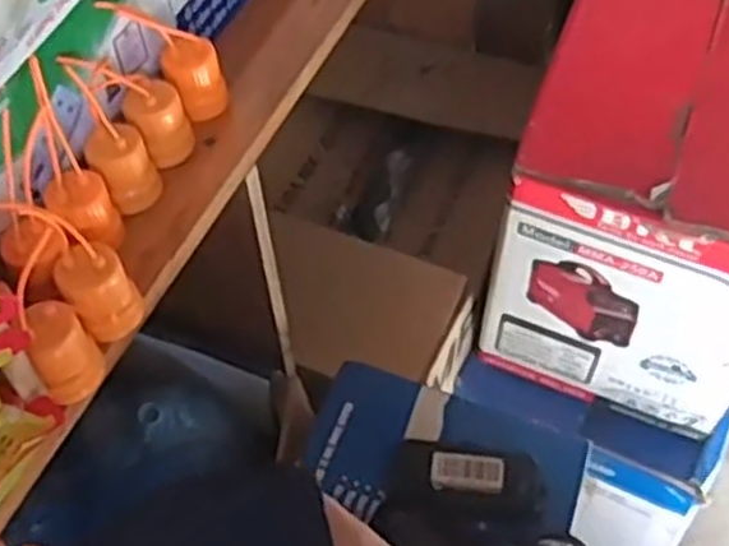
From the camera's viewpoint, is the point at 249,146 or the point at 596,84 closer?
the point at 249,146

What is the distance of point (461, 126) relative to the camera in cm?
104.9

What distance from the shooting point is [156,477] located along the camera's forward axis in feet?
2.520

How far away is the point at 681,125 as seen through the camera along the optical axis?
0.775 meters

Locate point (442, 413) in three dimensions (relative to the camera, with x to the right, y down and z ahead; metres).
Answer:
(0.059, 0.107, 0.709)

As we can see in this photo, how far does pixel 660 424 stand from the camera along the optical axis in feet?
2.931

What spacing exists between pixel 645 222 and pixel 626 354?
0.173m

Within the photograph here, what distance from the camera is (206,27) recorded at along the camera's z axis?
2.290 feet

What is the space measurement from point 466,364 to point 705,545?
0.439 meters

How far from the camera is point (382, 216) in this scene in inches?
42.01

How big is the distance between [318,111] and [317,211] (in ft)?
0.409

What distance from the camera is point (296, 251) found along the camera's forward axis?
946mm

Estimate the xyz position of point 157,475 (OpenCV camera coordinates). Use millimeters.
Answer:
(-172, 168, 769)

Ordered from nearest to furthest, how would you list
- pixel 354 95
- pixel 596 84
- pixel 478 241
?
pixel 596 84, pixel 478 241, pixel 354 95

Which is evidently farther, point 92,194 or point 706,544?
point 706,544

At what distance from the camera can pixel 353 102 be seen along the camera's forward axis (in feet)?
3.514

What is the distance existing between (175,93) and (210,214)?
0.276 ft

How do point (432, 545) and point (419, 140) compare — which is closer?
point (432, 545)

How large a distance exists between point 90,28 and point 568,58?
411 millimetres

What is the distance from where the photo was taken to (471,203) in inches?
39.43

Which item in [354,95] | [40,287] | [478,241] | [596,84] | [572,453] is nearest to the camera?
[40,287]

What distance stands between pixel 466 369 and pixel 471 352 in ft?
0.058

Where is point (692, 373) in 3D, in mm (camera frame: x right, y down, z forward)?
(281, 86, 813)
